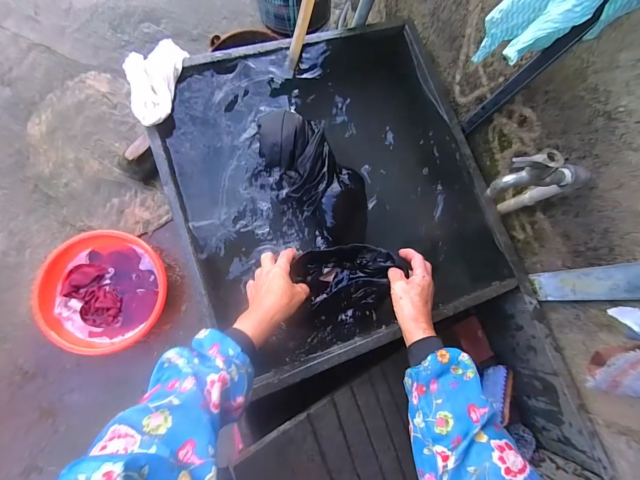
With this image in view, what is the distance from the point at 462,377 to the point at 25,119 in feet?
4.89

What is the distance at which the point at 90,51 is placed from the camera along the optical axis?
44.97 inches

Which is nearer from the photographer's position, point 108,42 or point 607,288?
point 607,288

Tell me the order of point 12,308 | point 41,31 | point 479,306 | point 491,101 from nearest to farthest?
point 491,101 → point 479,306 → point 12,308 → point 41,31

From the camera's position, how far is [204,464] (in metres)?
0.27

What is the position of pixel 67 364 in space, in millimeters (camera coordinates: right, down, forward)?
(-788, 388, 999)

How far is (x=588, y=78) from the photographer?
0.41m

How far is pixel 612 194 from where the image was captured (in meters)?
0.42

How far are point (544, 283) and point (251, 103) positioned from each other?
59.8cm

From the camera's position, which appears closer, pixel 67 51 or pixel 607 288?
pixel 607 288

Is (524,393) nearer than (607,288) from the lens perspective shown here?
No

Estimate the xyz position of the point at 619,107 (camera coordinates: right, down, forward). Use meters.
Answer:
(0.359, -0.159, 0.385)

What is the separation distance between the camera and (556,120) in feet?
1.52

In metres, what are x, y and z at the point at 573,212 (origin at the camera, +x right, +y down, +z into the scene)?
(0.383, -0.041, 0.483)

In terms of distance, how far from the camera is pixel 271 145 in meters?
0.53

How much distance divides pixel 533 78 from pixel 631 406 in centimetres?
51.7

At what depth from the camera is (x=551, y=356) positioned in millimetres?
560

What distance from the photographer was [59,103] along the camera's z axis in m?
1.11

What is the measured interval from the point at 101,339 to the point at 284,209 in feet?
2.74

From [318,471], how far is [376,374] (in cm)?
17.2

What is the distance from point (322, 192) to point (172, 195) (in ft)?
0.78

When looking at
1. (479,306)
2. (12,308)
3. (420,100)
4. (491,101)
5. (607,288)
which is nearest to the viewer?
(607,288)

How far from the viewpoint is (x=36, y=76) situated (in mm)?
1123
